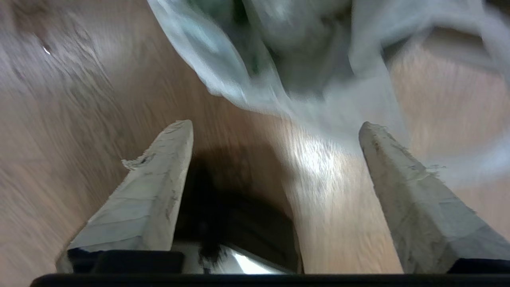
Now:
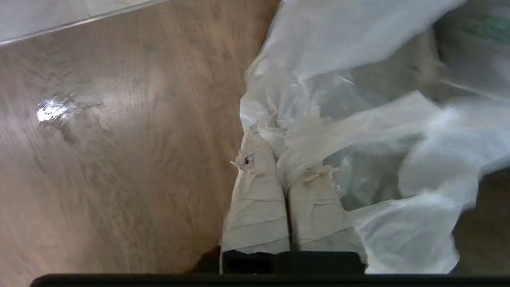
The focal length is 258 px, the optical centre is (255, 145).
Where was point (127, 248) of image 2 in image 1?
[109, 162]
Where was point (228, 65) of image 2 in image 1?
out of view
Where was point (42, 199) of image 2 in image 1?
[22, 111]
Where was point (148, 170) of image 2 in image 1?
[127, 81]
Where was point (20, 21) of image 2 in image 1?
out of view
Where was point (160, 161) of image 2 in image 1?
[139, 72]
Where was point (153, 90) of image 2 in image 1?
out of view
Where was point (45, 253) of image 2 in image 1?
[29, 167]
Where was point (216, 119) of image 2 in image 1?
hidden
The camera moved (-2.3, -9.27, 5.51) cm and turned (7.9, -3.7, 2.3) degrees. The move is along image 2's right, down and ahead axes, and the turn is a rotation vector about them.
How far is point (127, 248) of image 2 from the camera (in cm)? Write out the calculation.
Match in image 1: (109, 162)
Lens distortion: small
With the camera's turn undone = (109, 162) rotated by (-7.9, 3.7, -2.3) degrees = (129, 203)
Disparity in y = 203 − 248 = -45 px
Pixels from centre = 203 − 145 = 58 px
Depth = (focal length × move down − pixels from centre × move ahead) ÷ disparity = (258 × (-9.27) − 58 × 5.51) ÷ (-45) = (-2391.66 − 319.58) ÷ (-45) = -2711.24 ÷ (-45) = 60.2 cm
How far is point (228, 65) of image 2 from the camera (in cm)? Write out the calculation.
Match in image 1: out of view, so can't triangulate
Depth ≈ 40.2 cm
